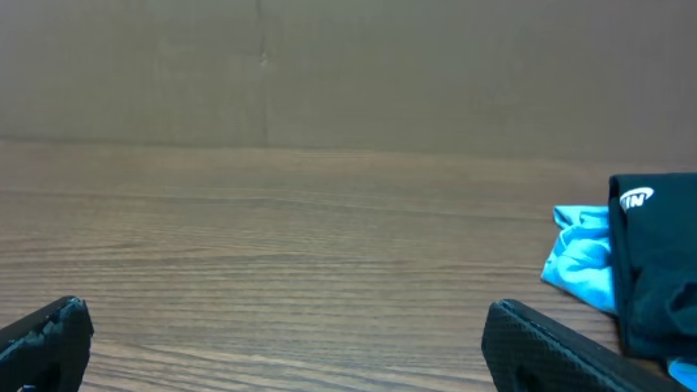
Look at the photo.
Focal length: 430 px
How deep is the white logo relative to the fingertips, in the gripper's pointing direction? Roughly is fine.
The white logo is 9 inches ahead.
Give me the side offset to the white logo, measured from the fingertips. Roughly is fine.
11 inches right to line up with the white logo.
